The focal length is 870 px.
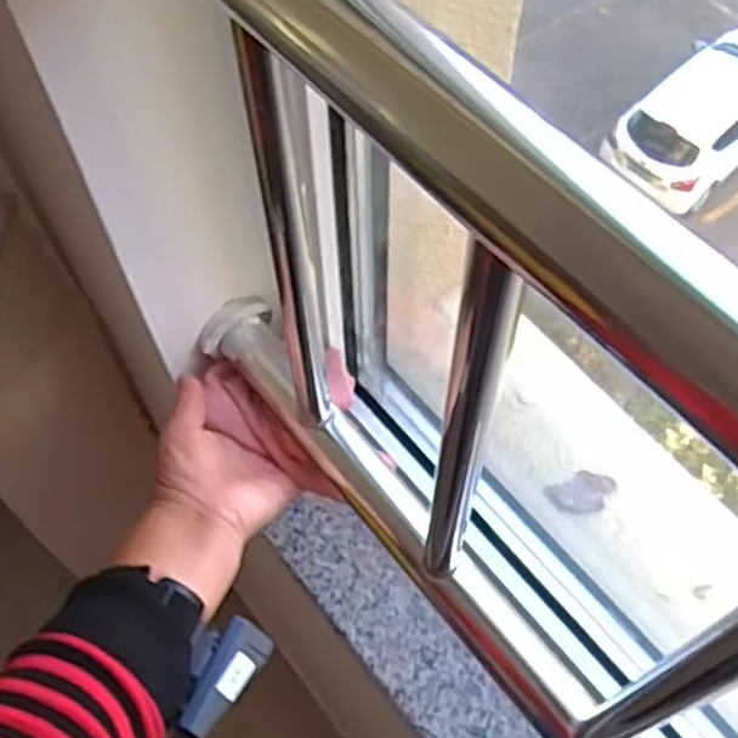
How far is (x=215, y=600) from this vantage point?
1.667ft

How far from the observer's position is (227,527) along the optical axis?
0.540 m

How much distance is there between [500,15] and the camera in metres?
0.566

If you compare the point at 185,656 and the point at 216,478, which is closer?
the point at 185,656

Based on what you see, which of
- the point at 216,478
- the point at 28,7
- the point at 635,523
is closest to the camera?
the point at 28,7

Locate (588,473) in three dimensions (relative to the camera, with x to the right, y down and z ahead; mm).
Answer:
(188, 90, 741)

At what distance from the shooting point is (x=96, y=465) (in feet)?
3.068

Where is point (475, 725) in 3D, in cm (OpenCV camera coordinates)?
(7.7, 25.9, 63.5)

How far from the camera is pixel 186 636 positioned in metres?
0.479

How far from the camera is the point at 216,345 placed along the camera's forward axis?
630mm

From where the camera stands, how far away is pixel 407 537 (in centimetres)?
56.4

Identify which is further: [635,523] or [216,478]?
[635,523]

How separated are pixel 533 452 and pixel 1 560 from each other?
3.245 feet

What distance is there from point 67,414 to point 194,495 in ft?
1.267

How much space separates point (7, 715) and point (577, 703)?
0.298 metres

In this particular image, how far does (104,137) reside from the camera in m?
0.441

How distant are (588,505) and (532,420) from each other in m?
0.091

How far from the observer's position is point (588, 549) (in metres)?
0.699

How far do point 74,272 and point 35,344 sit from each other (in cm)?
7.5

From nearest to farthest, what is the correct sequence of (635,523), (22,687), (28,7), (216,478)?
(28,7), (22,687), (216,478), (635,523)

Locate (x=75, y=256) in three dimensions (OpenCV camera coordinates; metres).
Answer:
(-0.270, -0.104, 0.800)

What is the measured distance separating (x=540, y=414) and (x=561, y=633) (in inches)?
8.74

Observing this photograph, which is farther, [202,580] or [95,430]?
[95,430]
